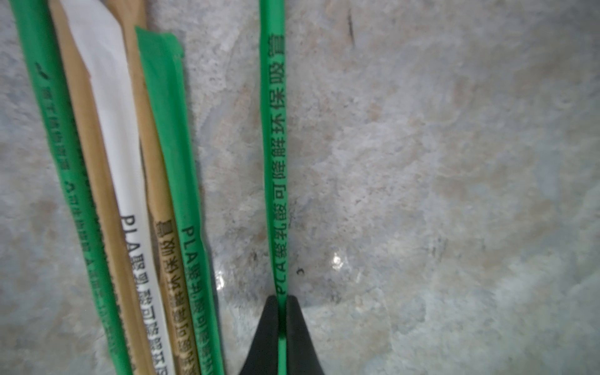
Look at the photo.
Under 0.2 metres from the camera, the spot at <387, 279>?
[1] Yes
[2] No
1
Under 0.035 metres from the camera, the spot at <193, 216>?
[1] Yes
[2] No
2
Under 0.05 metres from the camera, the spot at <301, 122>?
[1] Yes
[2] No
2
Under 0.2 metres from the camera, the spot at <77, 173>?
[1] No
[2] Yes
2
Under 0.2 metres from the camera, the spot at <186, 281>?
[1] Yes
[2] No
1
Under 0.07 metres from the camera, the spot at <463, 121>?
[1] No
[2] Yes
1
